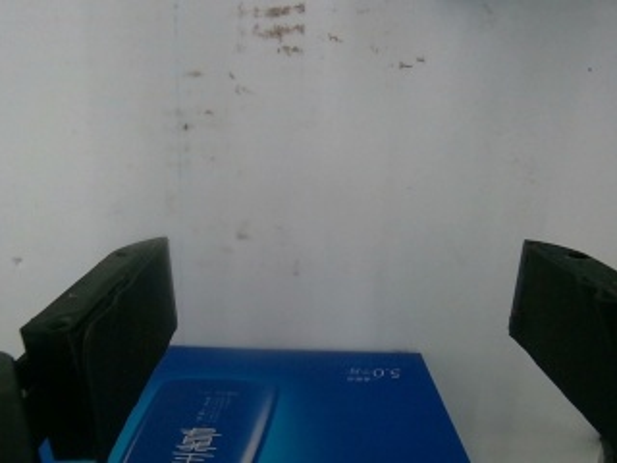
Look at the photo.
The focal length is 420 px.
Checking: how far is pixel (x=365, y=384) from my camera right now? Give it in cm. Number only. 24.4
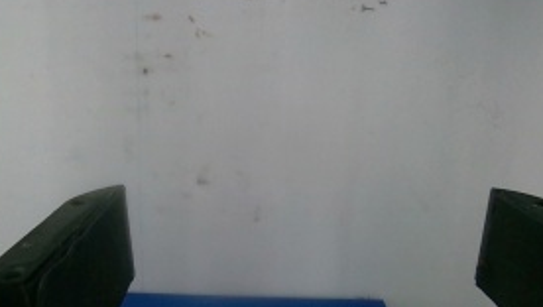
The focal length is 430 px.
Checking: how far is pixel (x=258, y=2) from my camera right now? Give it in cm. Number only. 25.6
